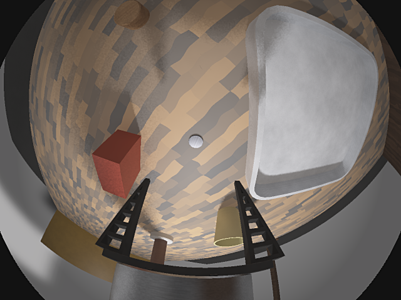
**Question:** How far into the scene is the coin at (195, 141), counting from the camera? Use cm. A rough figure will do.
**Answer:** ~19 cm

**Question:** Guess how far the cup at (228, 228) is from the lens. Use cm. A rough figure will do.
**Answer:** ~23 cm

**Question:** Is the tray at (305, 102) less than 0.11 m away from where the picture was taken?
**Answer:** No

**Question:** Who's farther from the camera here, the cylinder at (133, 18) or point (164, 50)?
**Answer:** Point (164, 50)

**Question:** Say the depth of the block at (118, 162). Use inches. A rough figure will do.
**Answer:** ~5 in

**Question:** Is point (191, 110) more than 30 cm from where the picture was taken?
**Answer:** No

